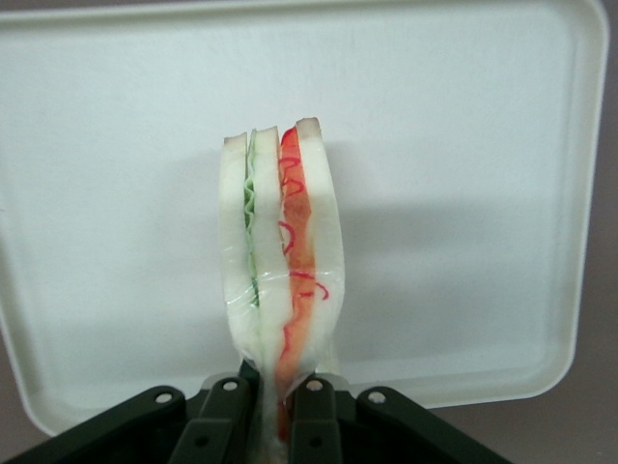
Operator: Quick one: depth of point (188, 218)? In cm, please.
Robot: 23.5 centimetres
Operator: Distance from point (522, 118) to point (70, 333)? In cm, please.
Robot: 32.5 centimetres
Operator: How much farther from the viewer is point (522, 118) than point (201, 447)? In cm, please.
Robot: 14.7 centimetres
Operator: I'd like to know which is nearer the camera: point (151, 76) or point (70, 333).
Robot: point (151, 76)
